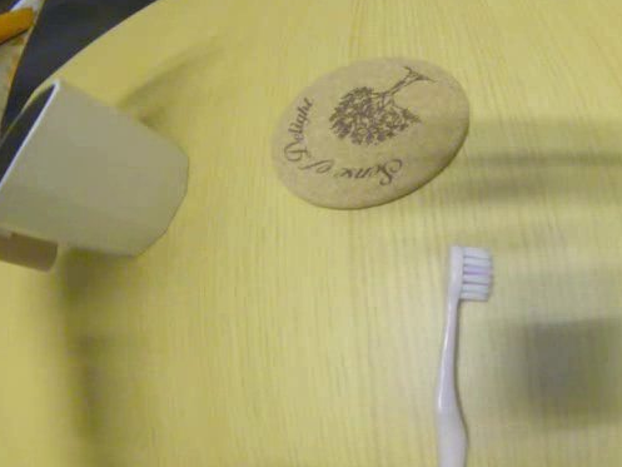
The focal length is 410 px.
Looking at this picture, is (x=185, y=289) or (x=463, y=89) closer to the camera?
(x=463, y=89)

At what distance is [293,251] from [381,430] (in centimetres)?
9.4

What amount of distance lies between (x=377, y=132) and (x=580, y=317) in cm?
12.6

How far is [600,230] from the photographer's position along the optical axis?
0.422 feet

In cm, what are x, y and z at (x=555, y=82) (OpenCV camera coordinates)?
(10.3, -9.1, 16.2)

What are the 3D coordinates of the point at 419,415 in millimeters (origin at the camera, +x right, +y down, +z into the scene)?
(38, 74, 133)

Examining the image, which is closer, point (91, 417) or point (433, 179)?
point (433, 179)

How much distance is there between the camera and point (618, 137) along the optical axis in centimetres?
13.9

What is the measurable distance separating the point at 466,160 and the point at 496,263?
0.175 feet

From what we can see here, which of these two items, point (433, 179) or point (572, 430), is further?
point (433, 179)

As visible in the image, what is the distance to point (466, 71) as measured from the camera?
18.5cm

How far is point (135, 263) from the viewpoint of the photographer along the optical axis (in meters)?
0.237

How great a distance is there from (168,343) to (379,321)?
0.116 m

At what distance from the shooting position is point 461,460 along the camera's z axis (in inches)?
4.64

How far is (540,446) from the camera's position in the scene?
4.28 inches

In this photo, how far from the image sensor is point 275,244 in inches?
7.47

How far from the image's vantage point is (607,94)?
0.488ft
